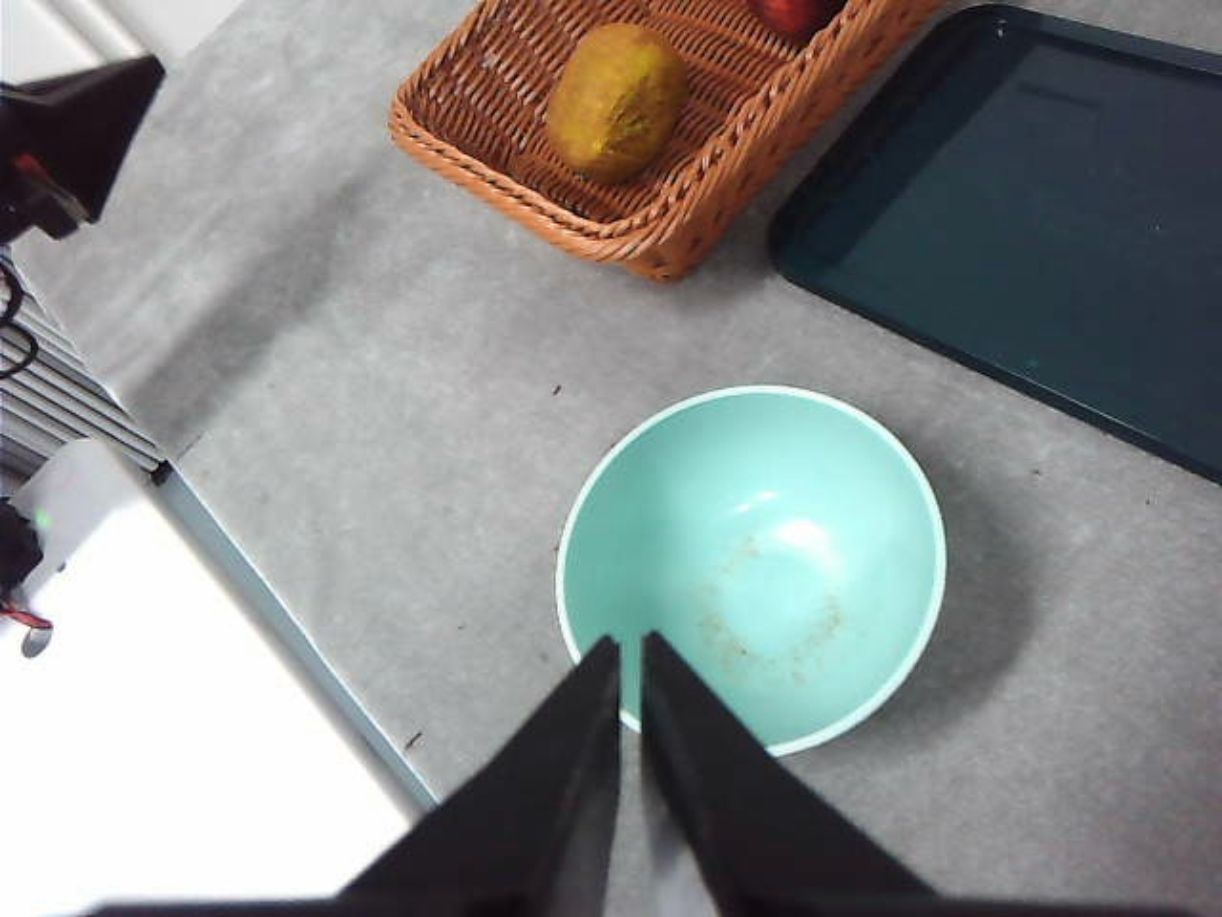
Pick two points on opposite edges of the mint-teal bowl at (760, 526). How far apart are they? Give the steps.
Actual span ≈ 11.1 cm
Opposite edges: (564, 529), (940, 600)
Span in the image = √((940 − 564)² + (600 − 529)²) = 383 px
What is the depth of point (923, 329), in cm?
32.9
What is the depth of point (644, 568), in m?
0.308
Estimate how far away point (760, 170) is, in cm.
36.8
